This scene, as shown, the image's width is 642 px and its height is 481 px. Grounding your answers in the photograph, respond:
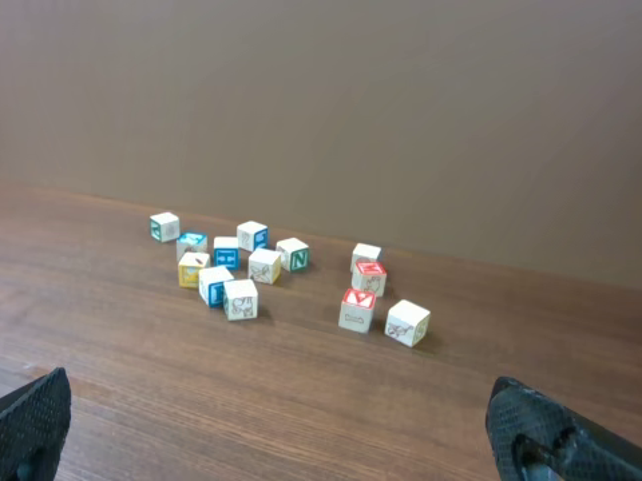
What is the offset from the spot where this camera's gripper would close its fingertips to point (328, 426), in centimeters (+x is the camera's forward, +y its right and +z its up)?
(23.6, 1.4, -10.7)

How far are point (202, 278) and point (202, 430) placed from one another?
0.582 feet

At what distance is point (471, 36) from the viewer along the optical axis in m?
0.506

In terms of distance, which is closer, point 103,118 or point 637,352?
point 637,352

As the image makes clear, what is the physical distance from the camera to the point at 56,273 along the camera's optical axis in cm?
48.0

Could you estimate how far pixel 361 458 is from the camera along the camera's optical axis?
30.9 centimetres

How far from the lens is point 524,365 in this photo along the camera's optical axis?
42.4cm

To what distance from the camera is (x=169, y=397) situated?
13.21 inches

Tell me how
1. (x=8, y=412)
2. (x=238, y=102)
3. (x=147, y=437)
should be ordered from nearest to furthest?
1. (x=8, y=412)
2. (x=147, y=437)
3. (x=238, y=102)

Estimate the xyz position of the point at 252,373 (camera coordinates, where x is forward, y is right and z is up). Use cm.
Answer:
(37.3, -6.0, -11.5)

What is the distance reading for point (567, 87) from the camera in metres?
0.507

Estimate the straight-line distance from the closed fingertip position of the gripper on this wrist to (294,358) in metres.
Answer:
0.310

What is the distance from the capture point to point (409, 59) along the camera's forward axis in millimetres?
529

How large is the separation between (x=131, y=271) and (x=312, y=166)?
11.00 inches

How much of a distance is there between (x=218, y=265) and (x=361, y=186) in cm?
22.5

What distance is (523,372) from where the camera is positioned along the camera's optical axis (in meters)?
0.416

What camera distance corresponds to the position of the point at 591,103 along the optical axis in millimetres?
509

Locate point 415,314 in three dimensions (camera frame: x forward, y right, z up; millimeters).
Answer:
(431, 90, -72)

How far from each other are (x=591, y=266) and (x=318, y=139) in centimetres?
38.6

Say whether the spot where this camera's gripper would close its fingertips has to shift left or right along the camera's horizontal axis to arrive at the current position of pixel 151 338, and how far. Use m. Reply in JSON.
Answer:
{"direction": "left", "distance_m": 0.151}

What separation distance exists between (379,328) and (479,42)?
1.118ft

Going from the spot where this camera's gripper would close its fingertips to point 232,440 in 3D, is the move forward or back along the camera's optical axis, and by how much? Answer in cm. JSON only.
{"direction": "forward", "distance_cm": 21.3}

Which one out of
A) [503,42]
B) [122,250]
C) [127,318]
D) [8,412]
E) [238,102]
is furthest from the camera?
[238,102]

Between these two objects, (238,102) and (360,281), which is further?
(238,102)

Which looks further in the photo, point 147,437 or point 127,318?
point 127,318

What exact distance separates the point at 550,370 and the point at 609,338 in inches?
4.26

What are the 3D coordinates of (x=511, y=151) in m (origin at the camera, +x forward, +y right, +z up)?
(0.548, 0.229, 0.108)
